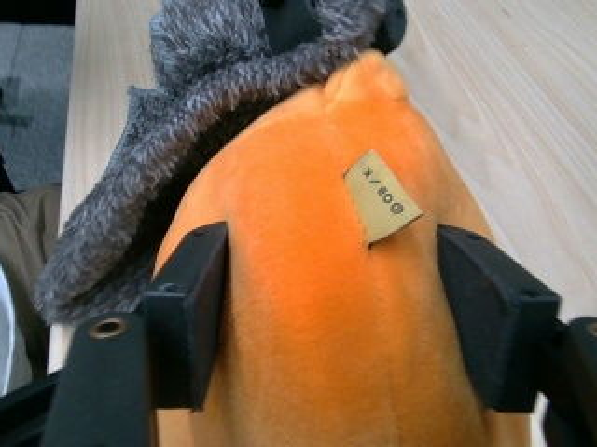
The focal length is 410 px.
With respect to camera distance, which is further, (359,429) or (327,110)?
(327,110)

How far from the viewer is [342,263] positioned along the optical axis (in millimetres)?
80

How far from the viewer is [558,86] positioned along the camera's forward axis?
288 millimetres

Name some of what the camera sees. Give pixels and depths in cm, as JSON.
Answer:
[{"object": "plush", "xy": [316, 280], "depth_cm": 7.8}, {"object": "small tan label", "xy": [381, 198], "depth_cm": 8.4}]

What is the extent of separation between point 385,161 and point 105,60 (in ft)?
0.914

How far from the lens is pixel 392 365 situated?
0.244 ft

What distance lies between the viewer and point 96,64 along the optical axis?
28.9 centimetres

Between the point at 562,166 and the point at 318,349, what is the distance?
23.9cm

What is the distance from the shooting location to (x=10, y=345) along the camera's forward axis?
0.840 ft

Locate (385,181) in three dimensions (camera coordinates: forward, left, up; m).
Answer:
(0.085, -0.018, 0.009)

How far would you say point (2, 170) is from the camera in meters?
0.465

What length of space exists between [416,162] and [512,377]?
0.048 meters

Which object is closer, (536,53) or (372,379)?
(372,379)

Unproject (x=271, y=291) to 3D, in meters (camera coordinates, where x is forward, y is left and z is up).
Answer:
(0.079, 0.005, -0.013)

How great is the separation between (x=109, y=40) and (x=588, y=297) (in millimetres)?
354

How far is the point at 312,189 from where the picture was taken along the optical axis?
8.7cm

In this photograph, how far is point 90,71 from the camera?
0.934ft

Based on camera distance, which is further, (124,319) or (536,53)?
(536,53)
